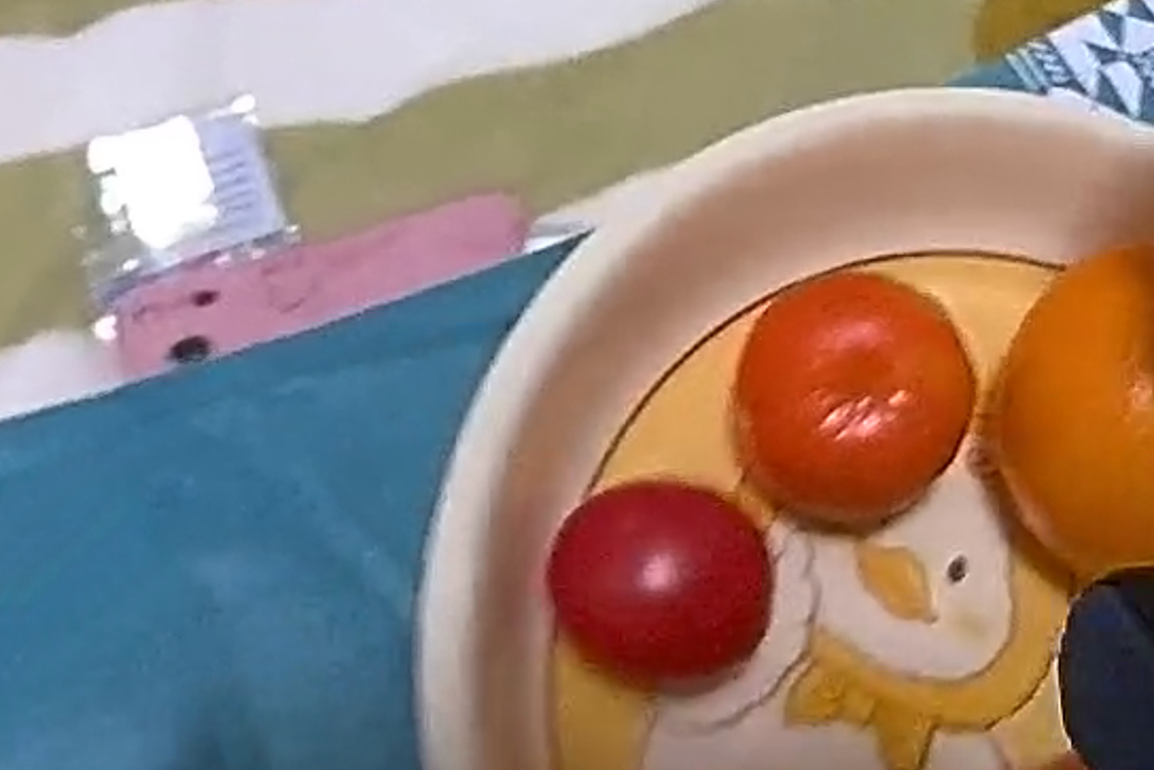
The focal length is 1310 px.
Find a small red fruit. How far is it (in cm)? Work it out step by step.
Position in the image: (654, 580)
Endpoints: (546, 586), (773, 586)
Apparent span = 773 - 546 = 227 px
True span ≈ 3.2 cm
Depth = focal length · true span / apparent span = 1310 · 3.2 / 227 = 18.5 cm
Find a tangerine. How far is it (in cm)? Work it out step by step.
Position in the image: (853, 391)
Endpoints: (797, 518), (905, 285)
Apparent span = √((905 - 797)² + (518 - 285)²) = 257 px
True span ≈ 4.0 cm
Depth = focal length · true span / apparent span = 1310 · 4.0 / 257 = 20.4 cm
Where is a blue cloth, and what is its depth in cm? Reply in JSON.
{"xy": [183, 590], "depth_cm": 19.9}
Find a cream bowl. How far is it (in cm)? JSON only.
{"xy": [476, 590], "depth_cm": 16.9}
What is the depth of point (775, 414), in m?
0.194
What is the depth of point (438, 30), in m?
0.515
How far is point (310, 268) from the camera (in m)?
0.444
